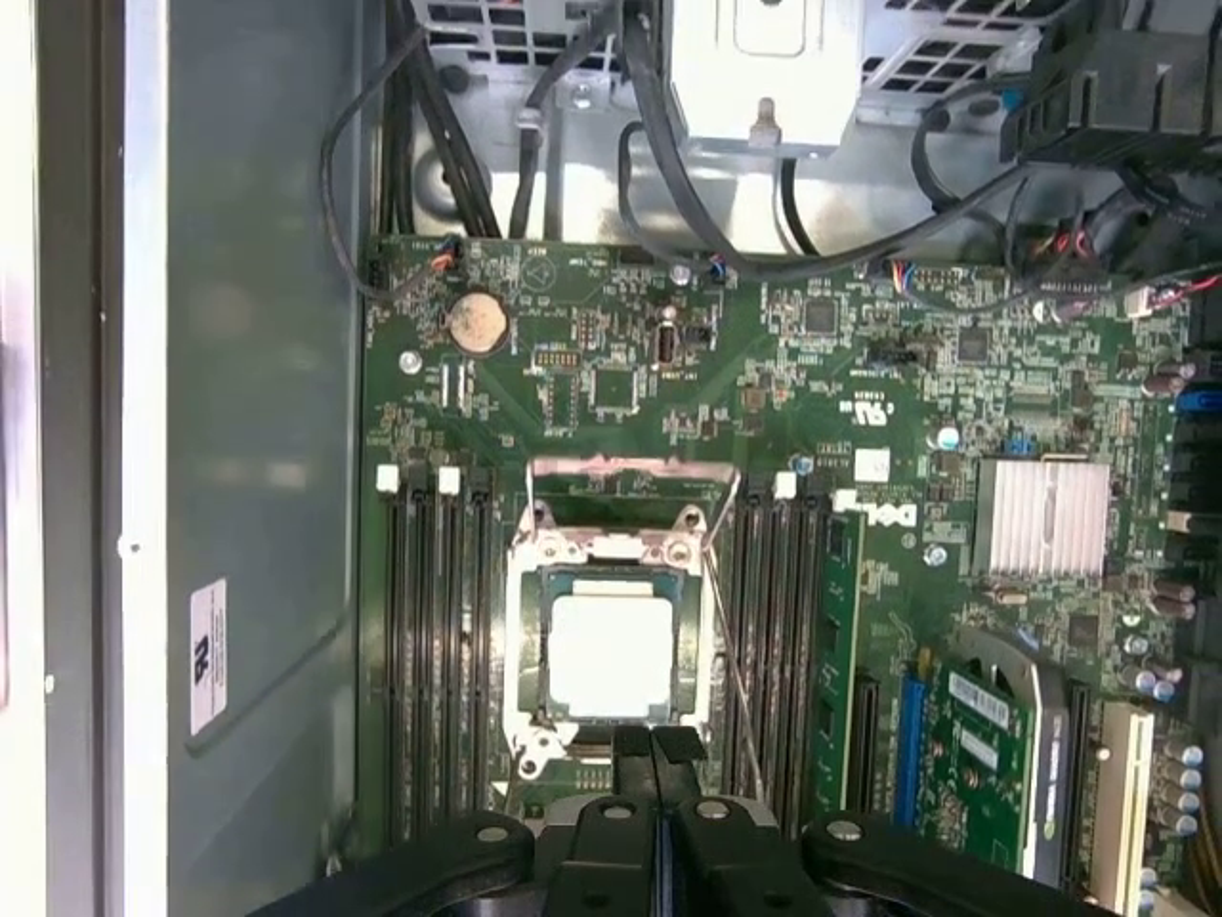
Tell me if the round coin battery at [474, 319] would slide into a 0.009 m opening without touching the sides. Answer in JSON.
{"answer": false}

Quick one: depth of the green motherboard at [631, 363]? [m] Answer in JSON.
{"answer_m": 0.273}

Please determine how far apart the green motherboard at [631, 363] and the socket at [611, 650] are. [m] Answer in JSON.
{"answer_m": 0.103}

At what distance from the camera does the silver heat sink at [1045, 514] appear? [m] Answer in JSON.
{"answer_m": 0.276}

